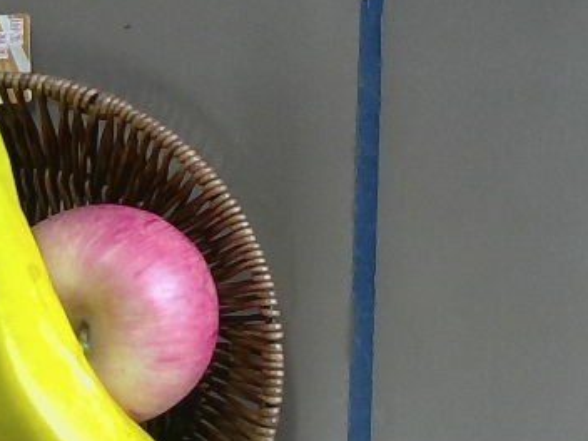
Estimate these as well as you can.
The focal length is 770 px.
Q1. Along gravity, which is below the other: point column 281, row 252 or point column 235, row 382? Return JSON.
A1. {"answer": "point column 281, row 252"}

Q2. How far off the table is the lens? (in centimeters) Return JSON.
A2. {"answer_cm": 34.0}

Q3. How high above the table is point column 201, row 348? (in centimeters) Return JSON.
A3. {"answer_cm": 6.2}

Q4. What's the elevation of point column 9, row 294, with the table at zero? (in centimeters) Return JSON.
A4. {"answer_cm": 11.9}

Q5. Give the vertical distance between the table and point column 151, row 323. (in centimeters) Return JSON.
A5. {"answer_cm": 7.8}

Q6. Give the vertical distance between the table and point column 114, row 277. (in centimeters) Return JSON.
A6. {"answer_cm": 8.1}

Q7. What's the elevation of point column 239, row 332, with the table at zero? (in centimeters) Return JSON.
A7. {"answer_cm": 3.5}

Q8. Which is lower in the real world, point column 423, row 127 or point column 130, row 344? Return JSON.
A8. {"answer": "point column 423, row 127"}

